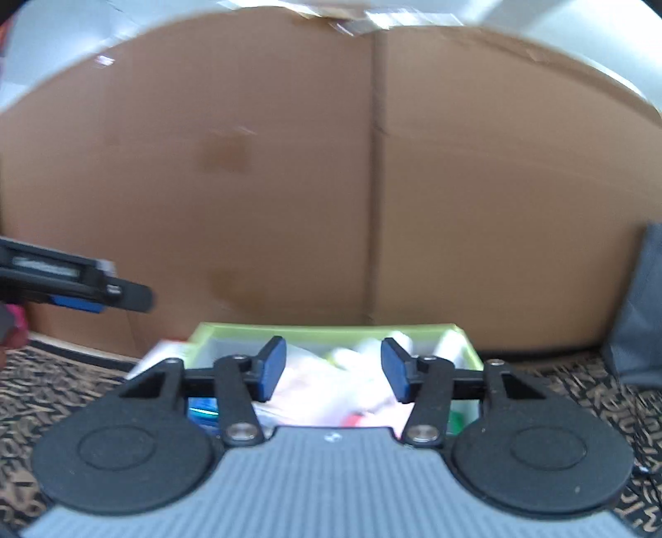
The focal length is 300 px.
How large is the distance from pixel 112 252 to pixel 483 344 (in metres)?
0.53

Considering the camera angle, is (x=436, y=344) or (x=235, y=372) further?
(x=436, y=344)

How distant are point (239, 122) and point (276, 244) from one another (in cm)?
14.8

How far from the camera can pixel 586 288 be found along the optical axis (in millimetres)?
364

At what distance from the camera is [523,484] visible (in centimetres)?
3.5

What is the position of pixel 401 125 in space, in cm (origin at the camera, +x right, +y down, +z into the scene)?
(7.6, -15.7, 30.6)

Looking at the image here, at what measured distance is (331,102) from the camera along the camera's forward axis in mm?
301

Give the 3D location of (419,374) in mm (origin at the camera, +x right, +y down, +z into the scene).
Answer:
(27, 32, 88)

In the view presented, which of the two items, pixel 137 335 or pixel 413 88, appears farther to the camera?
pixel 137 335

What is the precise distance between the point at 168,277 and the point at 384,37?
394 millimetres

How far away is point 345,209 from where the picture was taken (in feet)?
1.11

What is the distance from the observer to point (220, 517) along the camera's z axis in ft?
0.11

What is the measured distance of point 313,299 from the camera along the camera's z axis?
1.222ft

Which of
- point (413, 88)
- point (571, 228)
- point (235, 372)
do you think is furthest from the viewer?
point (571, 228)

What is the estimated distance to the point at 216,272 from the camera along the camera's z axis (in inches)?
14.17

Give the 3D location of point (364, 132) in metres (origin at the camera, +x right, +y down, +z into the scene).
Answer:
(0.035, -0.149, 0.312)

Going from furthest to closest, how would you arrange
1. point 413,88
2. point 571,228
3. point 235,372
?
point 571,228, point 413,88, point 235,372

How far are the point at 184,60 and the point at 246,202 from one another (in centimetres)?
20.1

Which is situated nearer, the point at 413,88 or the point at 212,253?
the point at 413,88

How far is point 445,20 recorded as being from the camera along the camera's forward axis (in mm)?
258

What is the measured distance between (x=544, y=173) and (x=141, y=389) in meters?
0.44

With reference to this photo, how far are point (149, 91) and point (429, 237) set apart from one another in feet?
1.28

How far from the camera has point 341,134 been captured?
0.31 metres
